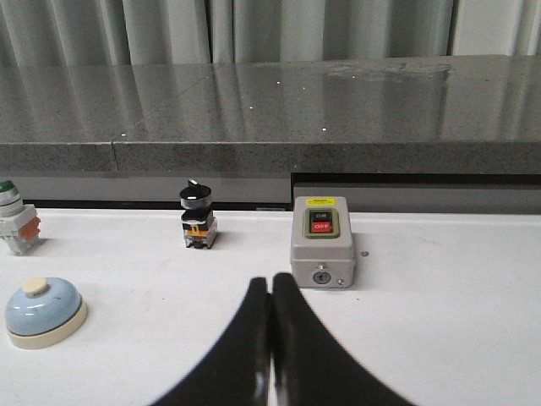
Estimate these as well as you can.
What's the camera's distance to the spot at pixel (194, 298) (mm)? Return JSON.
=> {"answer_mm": 395}
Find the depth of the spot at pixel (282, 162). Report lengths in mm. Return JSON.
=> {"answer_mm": 501}
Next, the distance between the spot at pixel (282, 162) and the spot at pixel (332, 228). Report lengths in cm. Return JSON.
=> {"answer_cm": 13.4}
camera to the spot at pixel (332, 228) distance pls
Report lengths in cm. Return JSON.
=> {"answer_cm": 39.5}
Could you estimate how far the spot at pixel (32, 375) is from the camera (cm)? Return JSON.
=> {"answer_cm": 32.1}
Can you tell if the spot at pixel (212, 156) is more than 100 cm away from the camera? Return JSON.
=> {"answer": false}
